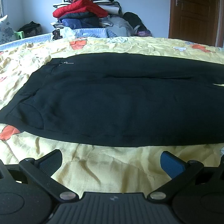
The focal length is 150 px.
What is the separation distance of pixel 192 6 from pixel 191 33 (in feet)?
1.607

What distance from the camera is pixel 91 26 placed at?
172.0 cm

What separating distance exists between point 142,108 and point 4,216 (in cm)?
23.6

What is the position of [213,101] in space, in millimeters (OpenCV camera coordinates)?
(201, -21, 257)

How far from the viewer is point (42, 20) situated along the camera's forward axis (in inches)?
90.93

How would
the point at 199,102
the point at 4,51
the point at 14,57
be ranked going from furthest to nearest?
1. the point at 4,51
2. the point at 14,57
3. the point at 199,102

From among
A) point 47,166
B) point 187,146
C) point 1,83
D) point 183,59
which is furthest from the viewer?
point 183,59

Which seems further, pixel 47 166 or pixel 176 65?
pixel 176 65

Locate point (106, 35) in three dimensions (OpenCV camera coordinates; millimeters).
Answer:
(-41, -558, 1020)

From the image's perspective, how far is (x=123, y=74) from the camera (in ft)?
1.163

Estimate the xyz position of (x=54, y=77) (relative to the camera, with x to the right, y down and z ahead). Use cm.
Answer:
(-13.8, -8.2, 34.3)

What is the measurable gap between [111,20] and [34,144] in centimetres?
220.4

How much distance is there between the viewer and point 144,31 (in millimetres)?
2102

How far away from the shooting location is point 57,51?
574 millimetres

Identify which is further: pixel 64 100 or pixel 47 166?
pixel 64 100

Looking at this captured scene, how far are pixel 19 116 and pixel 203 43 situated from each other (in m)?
2.870

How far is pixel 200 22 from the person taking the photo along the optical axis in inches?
76.85

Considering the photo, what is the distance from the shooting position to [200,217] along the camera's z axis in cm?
4.1

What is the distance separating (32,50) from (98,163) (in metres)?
0.714

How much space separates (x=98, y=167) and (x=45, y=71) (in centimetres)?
32.0

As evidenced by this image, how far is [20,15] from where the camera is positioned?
2.112m

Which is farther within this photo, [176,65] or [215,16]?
[215,16]

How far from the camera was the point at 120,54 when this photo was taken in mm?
461
